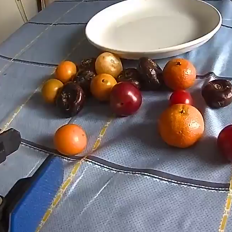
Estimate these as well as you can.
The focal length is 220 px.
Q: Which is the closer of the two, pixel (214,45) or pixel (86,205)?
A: Pixel (86,205)
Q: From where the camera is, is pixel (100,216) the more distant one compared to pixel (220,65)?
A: Nope
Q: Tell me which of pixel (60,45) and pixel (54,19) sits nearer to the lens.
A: Pixel (60,45)
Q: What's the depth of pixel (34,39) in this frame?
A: Approx. 50.6cm
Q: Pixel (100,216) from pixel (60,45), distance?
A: Approx. 37.0cm
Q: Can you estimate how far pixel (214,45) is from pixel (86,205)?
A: Approx. 30.6cm
